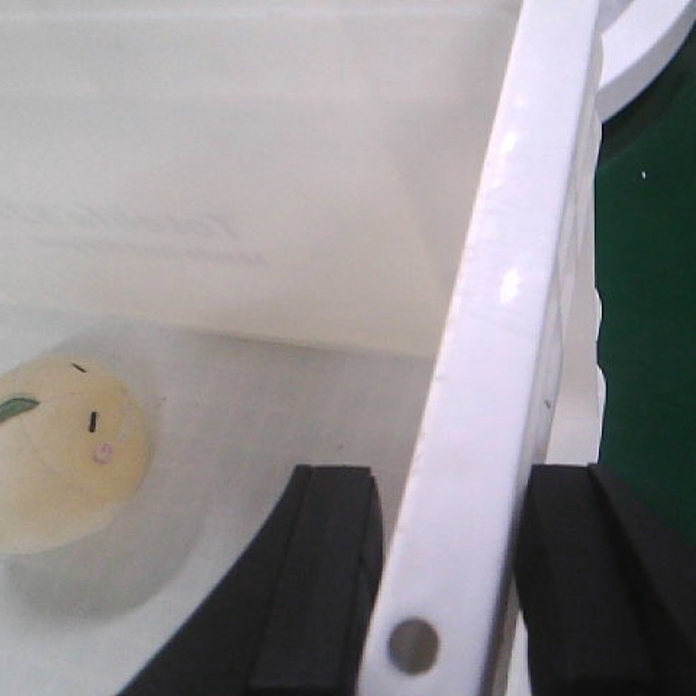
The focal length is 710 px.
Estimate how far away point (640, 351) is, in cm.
38.8
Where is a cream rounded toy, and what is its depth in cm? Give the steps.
Pixel: (67, 442)
Opposite edges: (67, 358), (67, 543)
Apparent size = 543 - 358 = 185 px
Physical size ~ 7.7 cm
Depth = focal length * physical size / apparent size = 710 * 7.7 / 185 = 29.6 cm
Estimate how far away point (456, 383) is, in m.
0.101
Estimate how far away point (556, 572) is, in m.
0.083
